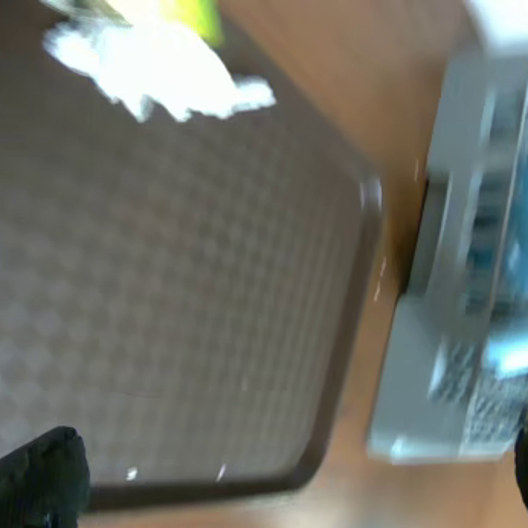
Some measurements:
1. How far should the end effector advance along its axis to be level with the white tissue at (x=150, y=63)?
21.8 cm
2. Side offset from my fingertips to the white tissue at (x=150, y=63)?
8.0 cm to the left
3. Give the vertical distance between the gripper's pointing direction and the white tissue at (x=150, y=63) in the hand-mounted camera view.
5.8 cm up
